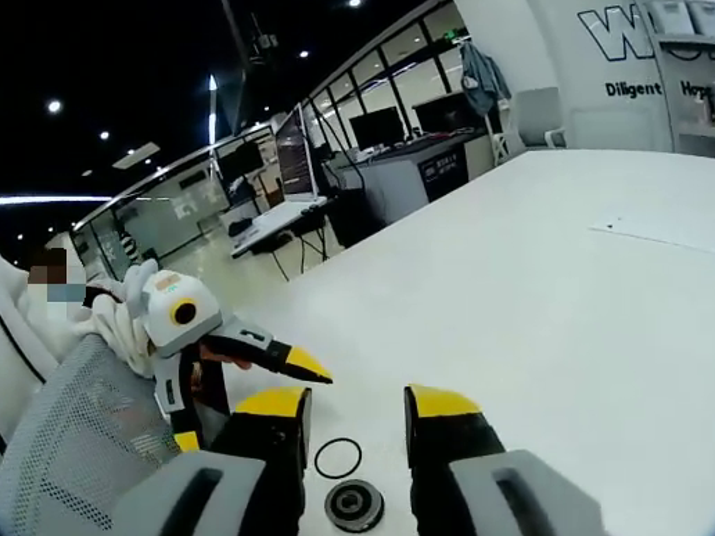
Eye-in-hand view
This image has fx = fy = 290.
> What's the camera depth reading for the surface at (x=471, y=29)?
around 1.706 m
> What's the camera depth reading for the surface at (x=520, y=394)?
around 0.211 m
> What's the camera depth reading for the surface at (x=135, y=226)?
around 3.773 m
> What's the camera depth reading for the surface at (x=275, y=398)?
around 0.096 m
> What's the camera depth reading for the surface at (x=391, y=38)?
around 3.085 m
